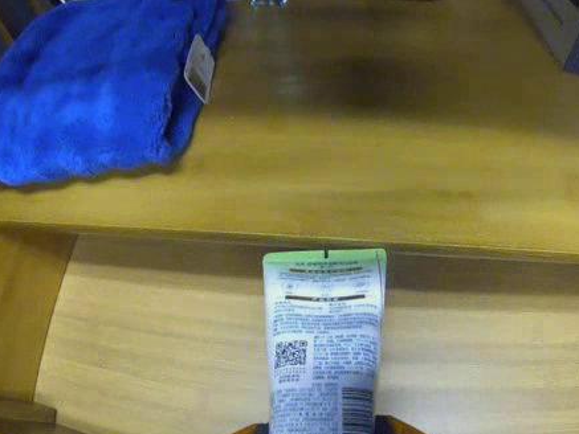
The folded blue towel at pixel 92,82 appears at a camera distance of 0.241 meters.
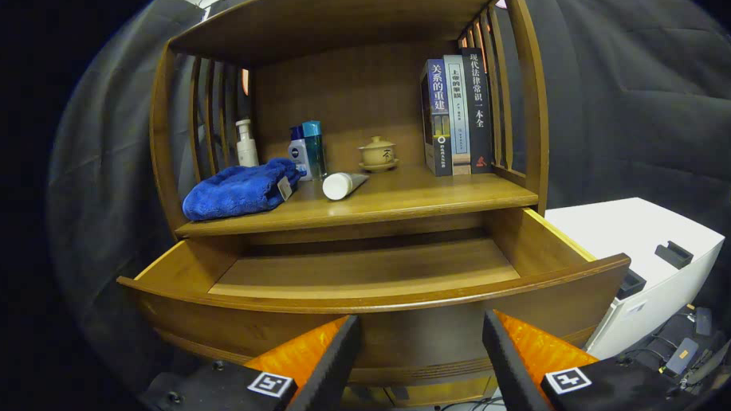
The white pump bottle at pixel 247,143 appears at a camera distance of 0.560 meters.
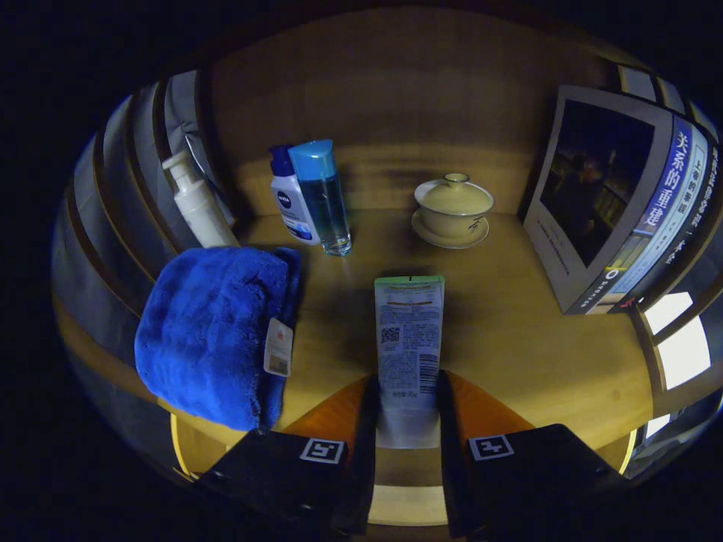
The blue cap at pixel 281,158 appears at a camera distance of 0.224 meters.
